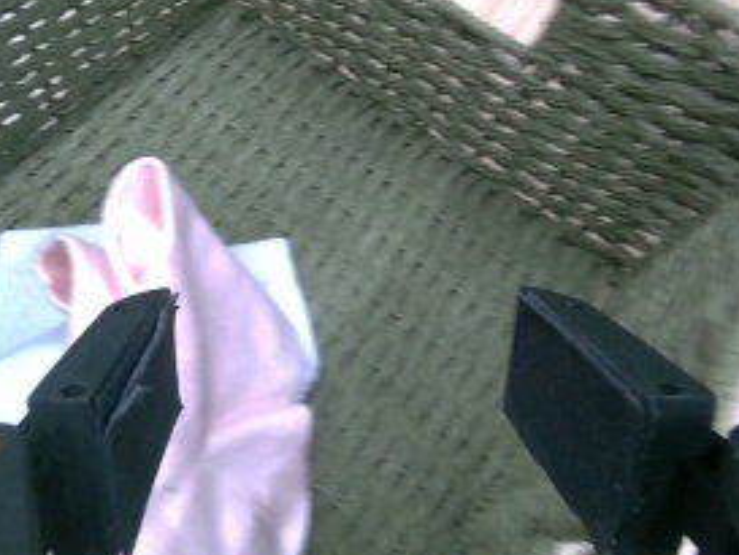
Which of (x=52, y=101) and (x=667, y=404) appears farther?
(x=52, y=101)

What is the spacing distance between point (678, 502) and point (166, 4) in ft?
0.966

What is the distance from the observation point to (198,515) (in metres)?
0.161

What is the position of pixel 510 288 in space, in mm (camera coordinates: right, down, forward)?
(60, 5, 266)

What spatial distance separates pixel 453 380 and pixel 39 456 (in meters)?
0.192

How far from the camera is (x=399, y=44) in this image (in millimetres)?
266

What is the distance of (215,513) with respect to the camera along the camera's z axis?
16.6cm

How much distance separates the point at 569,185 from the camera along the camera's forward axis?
26.2cm

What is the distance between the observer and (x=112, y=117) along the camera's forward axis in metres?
0.261

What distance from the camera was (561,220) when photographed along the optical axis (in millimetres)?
279

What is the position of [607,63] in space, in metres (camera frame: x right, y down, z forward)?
(0.081, -0.074, 0.218)

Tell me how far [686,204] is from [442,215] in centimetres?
9.3

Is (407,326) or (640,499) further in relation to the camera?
(407,326)

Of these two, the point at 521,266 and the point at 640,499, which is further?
the point at 521,266

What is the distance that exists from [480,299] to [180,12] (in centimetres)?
20.5

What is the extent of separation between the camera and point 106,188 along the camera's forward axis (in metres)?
0.245

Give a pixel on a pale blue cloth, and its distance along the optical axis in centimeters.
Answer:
(20, 304), 20.5 centimeters

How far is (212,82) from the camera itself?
282 mm
